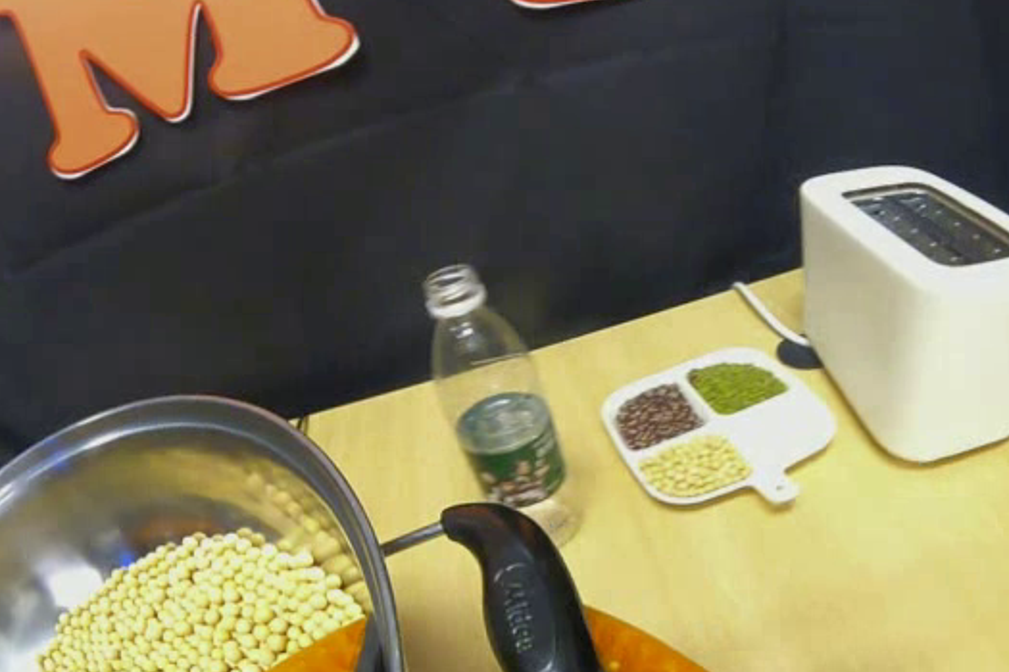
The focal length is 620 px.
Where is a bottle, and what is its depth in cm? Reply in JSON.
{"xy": [487, 383], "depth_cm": 32.1}
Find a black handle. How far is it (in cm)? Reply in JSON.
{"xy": [539, 632], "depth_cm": 10.9}
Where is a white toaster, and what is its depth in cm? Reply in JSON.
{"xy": [931, 273], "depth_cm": 26.8}
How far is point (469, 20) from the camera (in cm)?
51.0
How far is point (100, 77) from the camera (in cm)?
47.9
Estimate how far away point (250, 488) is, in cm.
21.3
